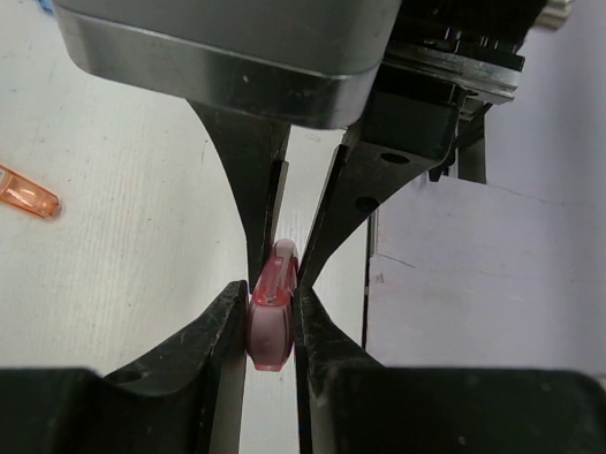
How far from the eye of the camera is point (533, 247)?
1.555 feet

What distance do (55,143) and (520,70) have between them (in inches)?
14.17

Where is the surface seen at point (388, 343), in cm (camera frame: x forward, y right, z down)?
(40.0, 7.6, 10.4)

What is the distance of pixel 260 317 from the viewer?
13.0 cm

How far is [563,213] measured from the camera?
496 millimetres

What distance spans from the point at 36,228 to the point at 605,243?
0.564 m

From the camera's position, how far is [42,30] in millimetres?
380

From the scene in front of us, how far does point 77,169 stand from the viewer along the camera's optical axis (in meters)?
0.363

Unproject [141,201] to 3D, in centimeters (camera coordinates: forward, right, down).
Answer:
(37.1, -13.4, -2.1)

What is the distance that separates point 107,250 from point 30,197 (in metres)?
0.069

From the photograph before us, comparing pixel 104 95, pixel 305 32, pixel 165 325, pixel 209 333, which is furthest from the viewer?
pixel 104 95

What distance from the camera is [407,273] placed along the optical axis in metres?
0.421

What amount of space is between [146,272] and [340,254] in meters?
0.167

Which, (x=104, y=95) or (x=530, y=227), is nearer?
(x=104, y=95)

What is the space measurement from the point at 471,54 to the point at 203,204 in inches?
12.05

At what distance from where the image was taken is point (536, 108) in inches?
20.40

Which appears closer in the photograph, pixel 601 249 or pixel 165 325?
pixel 165 325

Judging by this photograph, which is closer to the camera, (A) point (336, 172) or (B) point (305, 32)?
(B) point (305, 32)

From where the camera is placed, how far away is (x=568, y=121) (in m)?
0.527

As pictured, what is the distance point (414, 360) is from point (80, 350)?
0.279 m

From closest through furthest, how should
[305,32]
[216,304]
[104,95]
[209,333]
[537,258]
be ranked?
[305,32]
[209,333]
[216,304]
[104,95]
[537,258]

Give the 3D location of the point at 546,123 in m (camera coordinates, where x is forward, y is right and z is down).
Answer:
(0.518, 0.273, -0.116)

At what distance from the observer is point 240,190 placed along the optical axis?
5.92 inches
